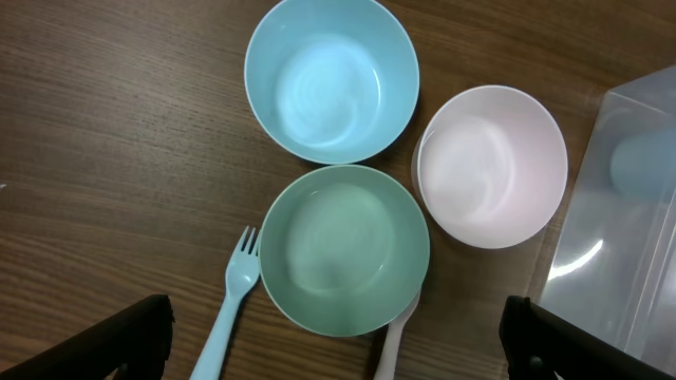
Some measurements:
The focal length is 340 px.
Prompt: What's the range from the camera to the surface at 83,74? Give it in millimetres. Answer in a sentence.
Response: The distance from the camera to the surface at 83,74 is 253 mm.

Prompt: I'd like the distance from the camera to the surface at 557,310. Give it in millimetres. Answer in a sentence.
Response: The surface at 557,310 appears at a camera distance of 310 mm.

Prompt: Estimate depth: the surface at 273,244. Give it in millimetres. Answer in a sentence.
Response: The distance from the camera to the surface at 273,244 is 250 mm.

